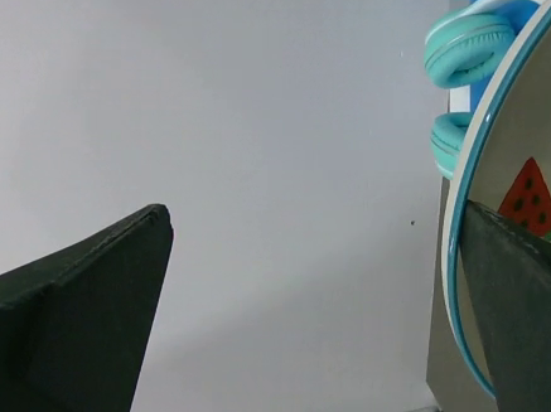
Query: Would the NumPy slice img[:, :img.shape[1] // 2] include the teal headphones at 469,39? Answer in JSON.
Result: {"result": "no"}
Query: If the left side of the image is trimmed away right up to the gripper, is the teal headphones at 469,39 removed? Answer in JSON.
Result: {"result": "no"}
